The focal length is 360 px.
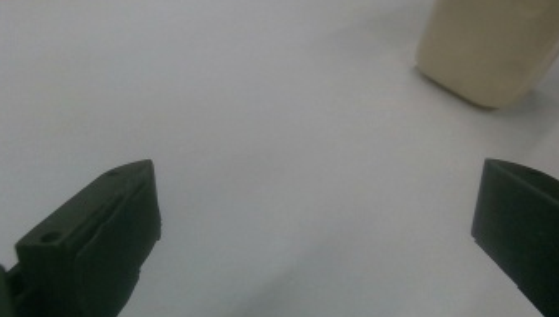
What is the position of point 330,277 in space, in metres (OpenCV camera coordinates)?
(0.023, 0.053, 0.162)

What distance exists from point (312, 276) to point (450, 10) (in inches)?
7.77

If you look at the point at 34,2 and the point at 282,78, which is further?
the point at 34,2

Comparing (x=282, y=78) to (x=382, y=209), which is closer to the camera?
(x=382, y=209)

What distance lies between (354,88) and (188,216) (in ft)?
0.506

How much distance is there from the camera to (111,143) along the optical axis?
0.206 meters

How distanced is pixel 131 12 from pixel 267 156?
0.682 ft

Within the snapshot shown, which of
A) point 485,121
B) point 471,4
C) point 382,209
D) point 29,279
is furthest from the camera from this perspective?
point 485,121

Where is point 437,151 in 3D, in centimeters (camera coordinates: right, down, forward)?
(9.9, -0.4, 22.4)

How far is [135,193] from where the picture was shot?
8.1cm

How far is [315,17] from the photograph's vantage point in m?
0.341

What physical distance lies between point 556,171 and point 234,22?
267 millimetres

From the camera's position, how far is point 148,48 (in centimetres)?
27.7

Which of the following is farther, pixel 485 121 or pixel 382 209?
pixel 485 121

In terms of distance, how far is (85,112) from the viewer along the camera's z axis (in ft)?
0.728

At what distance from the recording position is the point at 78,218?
0.067m

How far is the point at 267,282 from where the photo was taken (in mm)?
157

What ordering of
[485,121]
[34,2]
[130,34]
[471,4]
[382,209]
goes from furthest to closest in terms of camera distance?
[34,2]
[130,34]
[485,121]
[471,4]
[382,209]

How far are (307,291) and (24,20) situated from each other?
1.008ft

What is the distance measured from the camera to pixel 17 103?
222 mm

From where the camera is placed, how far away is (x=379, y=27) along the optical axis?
33.8cm

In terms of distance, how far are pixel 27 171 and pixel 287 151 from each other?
0.458 ft

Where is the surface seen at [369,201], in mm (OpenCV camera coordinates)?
(48, 23, 193)
